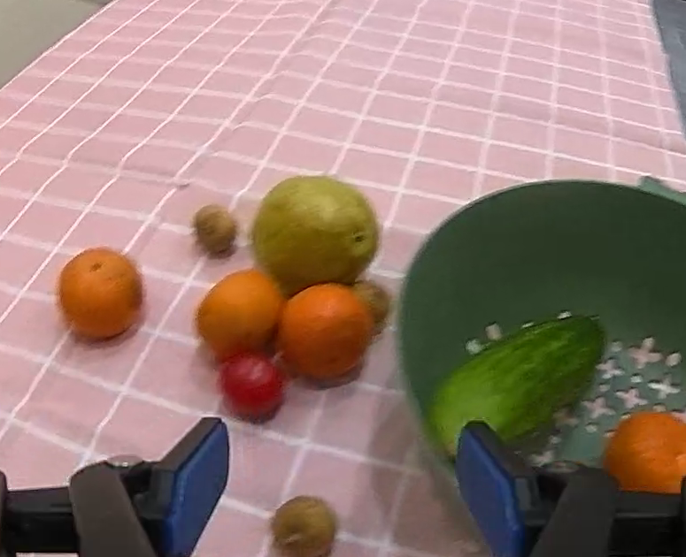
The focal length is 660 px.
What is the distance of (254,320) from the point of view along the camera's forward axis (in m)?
0.307

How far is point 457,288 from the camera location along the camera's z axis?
297 mm

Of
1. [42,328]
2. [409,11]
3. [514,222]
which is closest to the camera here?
[514,222]

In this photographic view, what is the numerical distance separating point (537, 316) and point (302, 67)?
31.7 centimetres

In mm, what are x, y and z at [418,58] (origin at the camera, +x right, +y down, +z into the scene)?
(66, -194, 560)

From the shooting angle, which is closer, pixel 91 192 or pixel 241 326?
pixel 241 326

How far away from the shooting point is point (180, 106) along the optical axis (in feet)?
1.647

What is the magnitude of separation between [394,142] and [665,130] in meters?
0.232

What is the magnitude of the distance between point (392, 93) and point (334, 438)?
0.314m

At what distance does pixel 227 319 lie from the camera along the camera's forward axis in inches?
12.05

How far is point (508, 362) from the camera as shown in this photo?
0.755 ft

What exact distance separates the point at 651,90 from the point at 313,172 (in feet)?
1.089

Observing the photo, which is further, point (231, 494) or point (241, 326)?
point (241, 326)

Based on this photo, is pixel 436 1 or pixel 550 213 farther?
pixel 436 1

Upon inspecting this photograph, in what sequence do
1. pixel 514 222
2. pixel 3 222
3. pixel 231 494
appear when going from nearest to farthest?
1. pixel 231 494
2. pixel 514 222
3. pixel 3 222

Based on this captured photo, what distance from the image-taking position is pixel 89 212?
410 millimetres

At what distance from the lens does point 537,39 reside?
1.985ft

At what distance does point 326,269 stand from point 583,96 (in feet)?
1.085

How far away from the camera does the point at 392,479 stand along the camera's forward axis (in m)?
0.286

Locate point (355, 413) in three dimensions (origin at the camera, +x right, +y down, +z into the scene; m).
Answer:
(0.006, 0.064, 0.310)

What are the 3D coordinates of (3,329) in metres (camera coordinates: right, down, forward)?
(-0.191, 0.029, 0.340)

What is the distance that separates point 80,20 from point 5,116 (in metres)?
0.245

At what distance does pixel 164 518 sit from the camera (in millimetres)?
94
